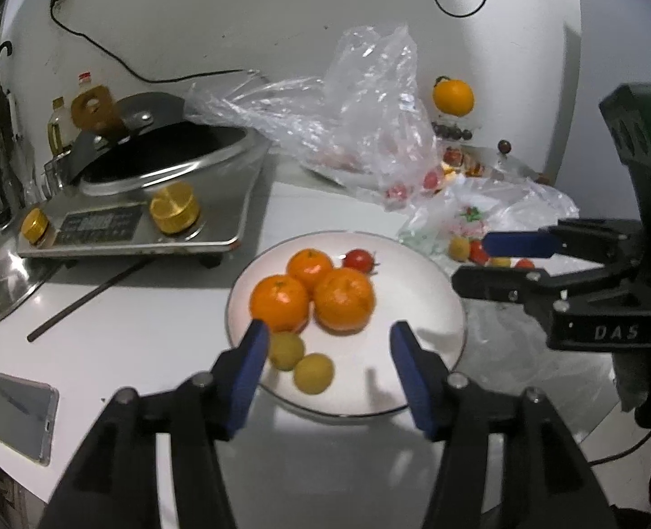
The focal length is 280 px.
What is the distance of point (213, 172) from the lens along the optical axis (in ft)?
0.855

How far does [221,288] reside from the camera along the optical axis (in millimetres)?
247

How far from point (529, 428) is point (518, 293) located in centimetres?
7.7

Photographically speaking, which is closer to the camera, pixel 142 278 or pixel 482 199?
pixel 142 278

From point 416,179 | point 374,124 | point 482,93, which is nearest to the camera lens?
point 374,124

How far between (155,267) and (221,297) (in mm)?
99

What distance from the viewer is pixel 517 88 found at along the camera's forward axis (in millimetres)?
553

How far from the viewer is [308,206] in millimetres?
372

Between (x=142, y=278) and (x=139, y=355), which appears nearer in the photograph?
(x=139, y=355)

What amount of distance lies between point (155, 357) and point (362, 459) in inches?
6.70

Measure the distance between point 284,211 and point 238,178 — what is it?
0.384 ft

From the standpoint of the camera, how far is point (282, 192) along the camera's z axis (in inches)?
16.06

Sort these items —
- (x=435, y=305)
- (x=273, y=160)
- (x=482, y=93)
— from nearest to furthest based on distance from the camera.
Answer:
(x=435, y=305), (x=273, y=160), (x=482, y=93)

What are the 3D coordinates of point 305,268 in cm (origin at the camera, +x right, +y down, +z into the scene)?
(-1.6, 0.3, 21.3)

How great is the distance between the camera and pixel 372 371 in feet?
0.582

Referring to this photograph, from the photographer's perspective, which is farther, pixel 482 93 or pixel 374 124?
pixel 482 93

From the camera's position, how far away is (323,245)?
0.260 meters

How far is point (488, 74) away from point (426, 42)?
0.215 meters

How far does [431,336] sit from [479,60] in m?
0.758

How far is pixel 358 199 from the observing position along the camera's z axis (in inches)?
15.54

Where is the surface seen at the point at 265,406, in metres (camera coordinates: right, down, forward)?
(-0.040, 0.095, 0.163)

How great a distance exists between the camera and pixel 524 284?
10.2 cm

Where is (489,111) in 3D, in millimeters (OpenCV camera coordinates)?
(476, -440, 604)
